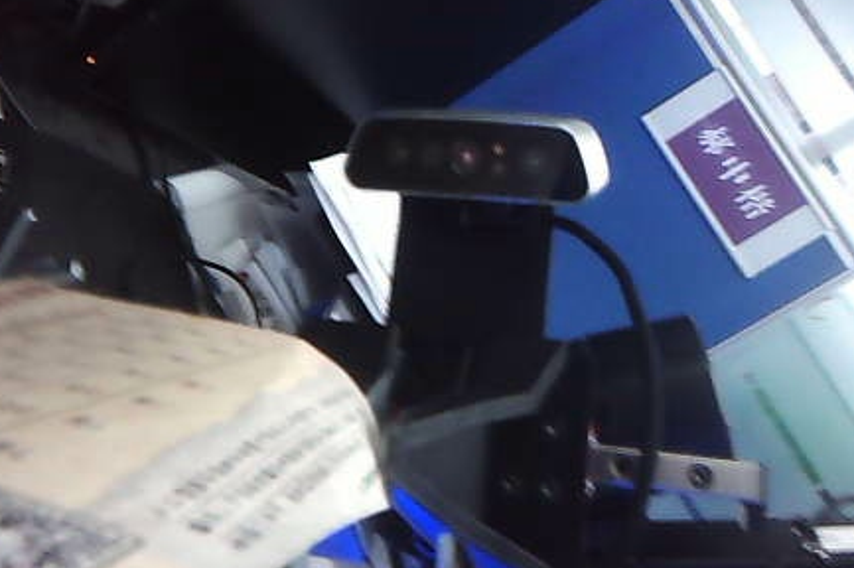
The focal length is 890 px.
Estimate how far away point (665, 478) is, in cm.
25.0
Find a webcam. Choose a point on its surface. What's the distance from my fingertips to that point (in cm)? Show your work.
Where the fingertips would meet: pixel (372, 550), depth ≈ 9.5 cm
Webcam: pixel (472, 154), depth ≈ 26.3 cm
Ahead = object depth − fingertip depth = 26.3 − 9.5 = 16.8 cm
Right of the fingertips ≈ 1.3 cm
Down from the fingertips ≈ -4.9 cm
Total distance = √(ahead² + right² + down²) = √(16.8² + 1.3² + (-4.9)²) = 17.5 cm
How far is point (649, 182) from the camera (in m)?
0.847
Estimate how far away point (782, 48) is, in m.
0.893
